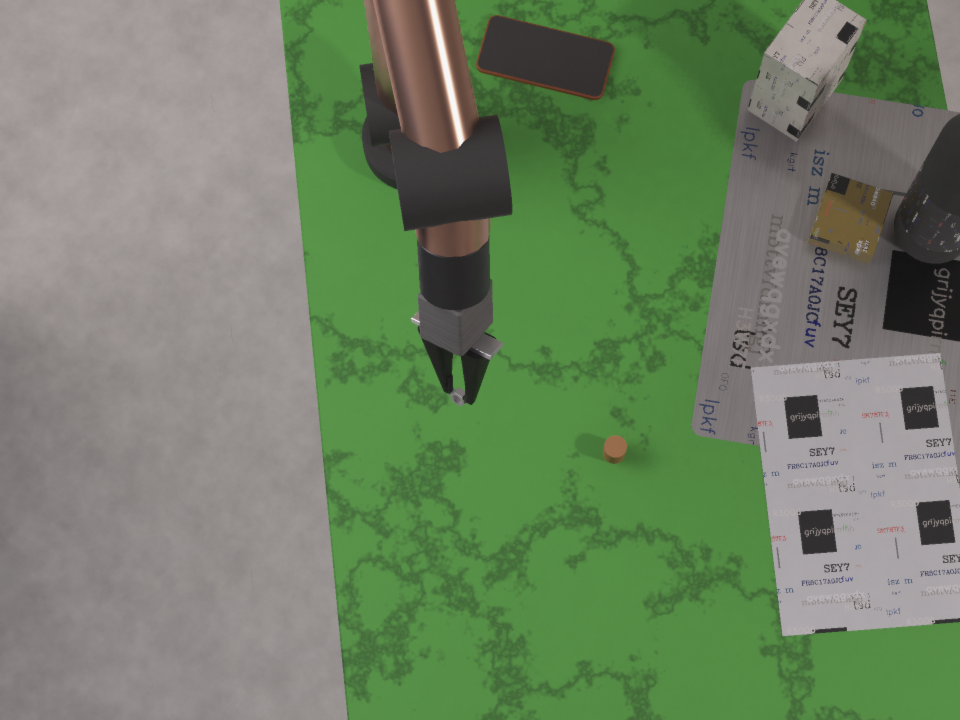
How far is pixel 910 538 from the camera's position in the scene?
7.108 ft

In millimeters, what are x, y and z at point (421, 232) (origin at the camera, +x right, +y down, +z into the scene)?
(-52, -113, 1785)

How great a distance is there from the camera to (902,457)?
2191 mm

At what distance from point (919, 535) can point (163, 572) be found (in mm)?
1277

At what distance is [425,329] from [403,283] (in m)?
0.370

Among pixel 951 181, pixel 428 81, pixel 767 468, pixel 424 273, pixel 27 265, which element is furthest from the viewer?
pixel 27 265

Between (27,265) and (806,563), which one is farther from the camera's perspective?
(27,265)

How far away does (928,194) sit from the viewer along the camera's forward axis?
2105 millimetres

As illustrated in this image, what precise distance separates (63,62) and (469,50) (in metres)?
1.133

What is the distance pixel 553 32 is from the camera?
7.617 ft

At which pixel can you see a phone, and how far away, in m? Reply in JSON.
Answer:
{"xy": [545, 57], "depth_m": 2.313}

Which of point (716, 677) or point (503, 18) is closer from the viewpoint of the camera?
point (716, 677)

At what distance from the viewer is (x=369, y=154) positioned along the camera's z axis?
88.79 inches

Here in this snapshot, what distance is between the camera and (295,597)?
3003 mm

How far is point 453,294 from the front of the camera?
182.5 centimetres

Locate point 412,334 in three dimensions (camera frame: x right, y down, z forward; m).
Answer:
(-0.075, -0.028, 2.234)

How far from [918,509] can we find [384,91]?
0.727 metres

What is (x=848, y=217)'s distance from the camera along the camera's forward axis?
2236mm
